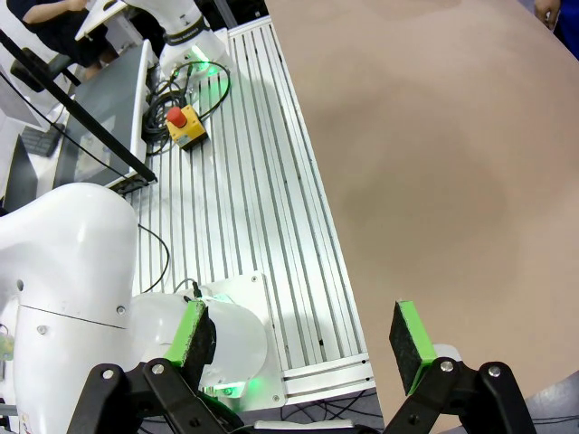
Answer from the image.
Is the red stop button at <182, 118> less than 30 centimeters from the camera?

No.

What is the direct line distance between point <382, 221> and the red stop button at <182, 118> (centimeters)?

Point <382, 221> and the red stop button at <182, 118> are 52.5 centimeters apart.

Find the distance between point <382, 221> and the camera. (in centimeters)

Point <382, 221> sits 41.3 centimeters from the camera.

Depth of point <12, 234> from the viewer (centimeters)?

Relative to the camera, point <12, 234> sits at a depth of 18.7 centimeters.

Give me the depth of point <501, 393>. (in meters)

Point <501, 393> has a depth from the camera of 0.072 meters.

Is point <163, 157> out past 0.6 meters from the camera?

Yes.

